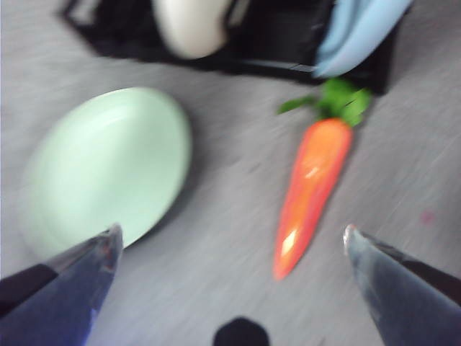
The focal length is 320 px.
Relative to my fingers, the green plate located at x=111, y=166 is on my left.
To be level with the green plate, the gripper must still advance 25 cm.
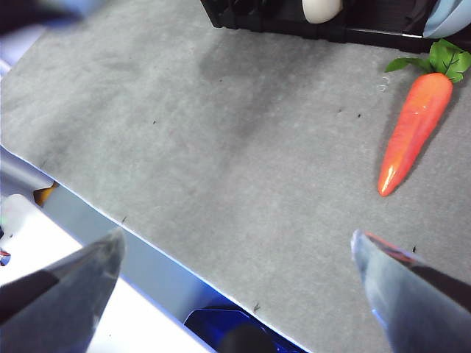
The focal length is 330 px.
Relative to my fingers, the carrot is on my right.
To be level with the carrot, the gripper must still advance 23 cm.
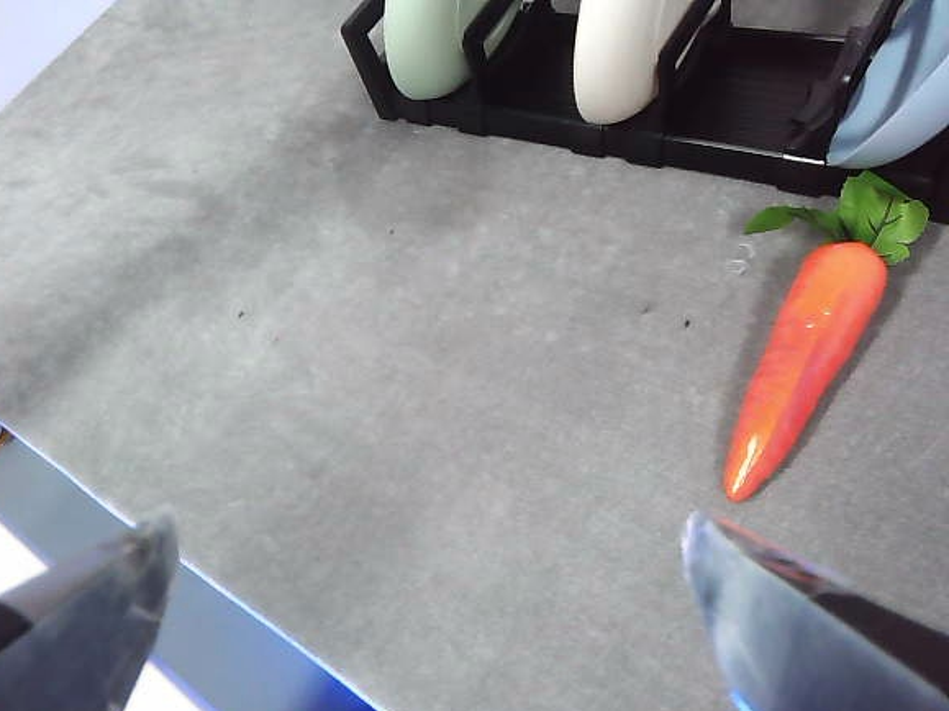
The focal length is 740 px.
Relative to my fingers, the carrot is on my right.
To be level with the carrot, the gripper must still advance 23 cm.
